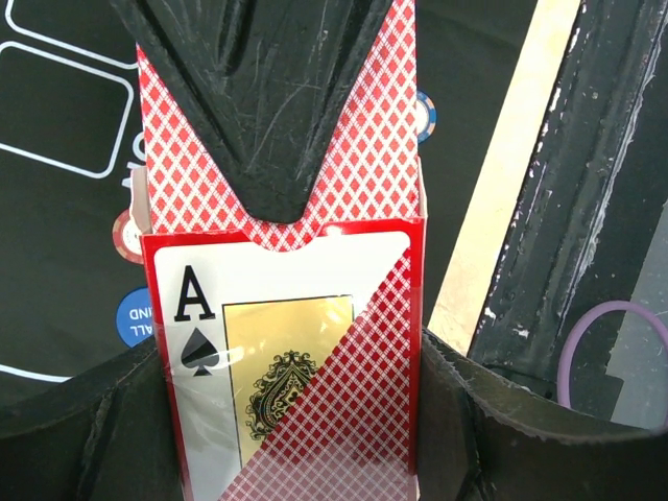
| closer one (point (165, 70), point (557, 134)) | point (165, 70) |
| closer one (point (243, 273), point (94, 251)) | point (243, 273) |
| closer one (point (32, 159), point (303, 136)) | point (303, 136) |
| estimated depth of point (328, 240) | 10.5 cm |
